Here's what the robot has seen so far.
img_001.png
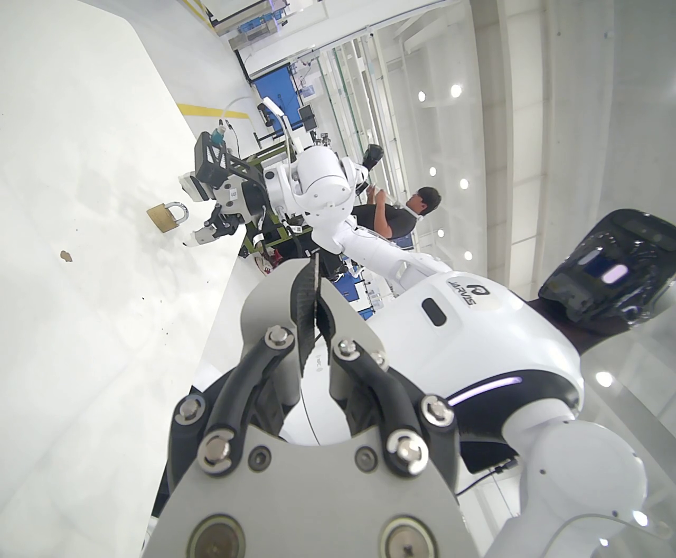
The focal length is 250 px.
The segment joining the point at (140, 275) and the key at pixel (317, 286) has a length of 36 cm.
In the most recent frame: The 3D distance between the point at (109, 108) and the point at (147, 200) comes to 17 cm.
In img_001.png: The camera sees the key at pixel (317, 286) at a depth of 12 cm.
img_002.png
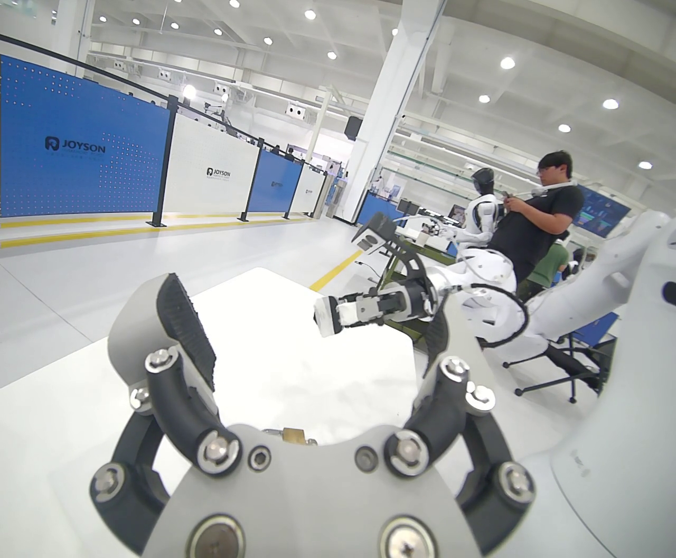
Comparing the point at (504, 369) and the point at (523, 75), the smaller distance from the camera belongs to the point at (504, 369).
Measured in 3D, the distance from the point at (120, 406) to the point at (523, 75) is 637 cm.
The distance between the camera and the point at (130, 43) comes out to 532 cm.
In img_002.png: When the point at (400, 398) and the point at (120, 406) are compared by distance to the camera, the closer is the point at (120, 406).
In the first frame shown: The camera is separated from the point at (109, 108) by 40 cm.
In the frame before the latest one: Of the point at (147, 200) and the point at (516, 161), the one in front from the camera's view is the point at (147, 200).
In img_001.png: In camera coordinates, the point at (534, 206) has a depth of 347 cm.
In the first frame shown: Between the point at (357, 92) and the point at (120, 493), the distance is 627 cm.
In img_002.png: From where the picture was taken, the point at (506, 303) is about 35 cm away.
